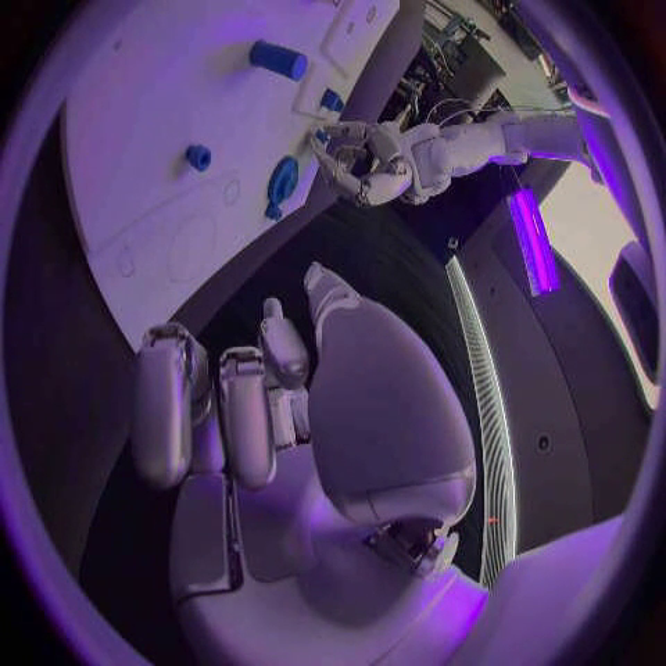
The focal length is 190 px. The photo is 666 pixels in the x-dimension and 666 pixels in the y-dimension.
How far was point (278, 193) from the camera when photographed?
0.759 feet

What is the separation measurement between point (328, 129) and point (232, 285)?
26.3 cm

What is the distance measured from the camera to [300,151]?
0.768ft

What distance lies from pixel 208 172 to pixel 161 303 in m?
0.111

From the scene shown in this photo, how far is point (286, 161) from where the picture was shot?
8.29 inches

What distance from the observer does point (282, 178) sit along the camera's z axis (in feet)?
0.719

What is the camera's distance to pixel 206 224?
0.153 m

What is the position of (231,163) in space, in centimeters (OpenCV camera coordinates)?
(-9.0, -12.5, 13.3)

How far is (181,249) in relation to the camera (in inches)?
5.39

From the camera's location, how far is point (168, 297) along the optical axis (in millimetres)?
150

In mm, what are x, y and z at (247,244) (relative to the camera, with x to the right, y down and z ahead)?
(-130, -112, 273)

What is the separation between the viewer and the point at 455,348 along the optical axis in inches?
64.32

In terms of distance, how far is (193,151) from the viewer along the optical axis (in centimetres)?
7.9

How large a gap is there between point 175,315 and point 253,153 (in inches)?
6.66

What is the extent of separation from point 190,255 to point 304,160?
224 mm

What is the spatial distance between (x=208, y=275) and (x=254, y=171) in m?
0.116

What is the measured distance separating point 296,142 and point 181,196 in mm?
178

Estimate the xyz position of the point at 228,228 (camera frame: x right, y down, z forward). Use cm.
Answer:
(-11.9, -9.9, 19.2)
